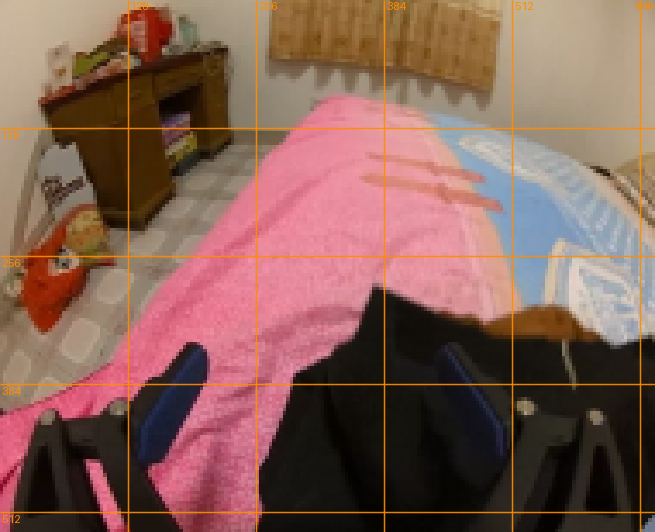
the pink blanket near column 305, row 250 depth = 29 cm.
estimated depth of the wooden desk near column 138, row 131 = 94 cm.
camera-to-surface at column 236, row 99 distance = 165 cm.
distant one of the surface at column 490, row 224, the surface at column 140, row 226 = The surface at column 140, row 226.
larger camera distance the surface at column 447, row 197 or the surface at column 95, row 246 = The surface at column 95, row 246.
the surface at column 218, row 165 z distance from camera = 161 cm.
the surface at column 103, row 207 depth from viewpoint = 108 cm.
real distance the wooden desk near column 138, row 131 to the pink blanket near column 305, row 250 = 115 cm.
